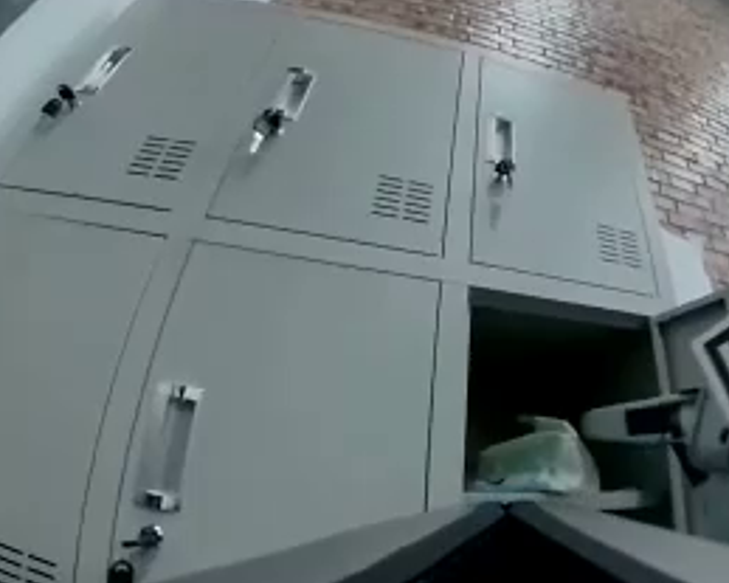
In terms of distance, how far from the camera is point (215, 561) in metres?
0.324

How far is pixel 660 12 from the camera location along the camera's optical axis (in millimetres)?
1753

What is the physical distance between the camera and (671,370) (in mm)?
408

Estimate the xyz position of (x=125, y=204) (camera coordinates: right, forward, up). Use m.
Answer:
(-0.274, 0.474, 0.095)

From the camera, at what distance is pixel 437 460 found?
1.202 feet

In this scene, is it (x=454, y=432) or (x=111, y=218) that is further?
(x=111, y=218)

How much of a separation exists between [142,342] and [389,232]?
274mm

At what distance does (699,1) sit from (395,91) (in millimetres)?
3144

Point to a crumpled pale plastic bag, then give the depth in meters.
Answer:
(536, 457), 0.435 meters

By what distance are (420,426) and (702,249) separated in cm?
117.8

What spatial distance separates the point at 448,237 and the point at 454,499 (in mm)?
278

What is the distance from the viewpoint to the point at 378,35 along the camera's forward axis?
2.133 ft

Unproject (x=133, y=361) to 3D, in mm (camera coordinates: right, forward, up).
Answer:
(-218, 396, -65)

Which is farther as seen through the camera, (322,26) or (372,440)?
(322,26)

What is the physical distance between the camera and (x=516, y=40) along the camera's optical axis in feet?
4.614

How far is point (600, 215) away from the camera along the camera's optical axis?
1.664ft

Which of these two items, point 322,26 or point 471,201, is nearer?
point 471,201

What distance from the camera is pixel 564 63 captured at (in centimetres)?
137.0
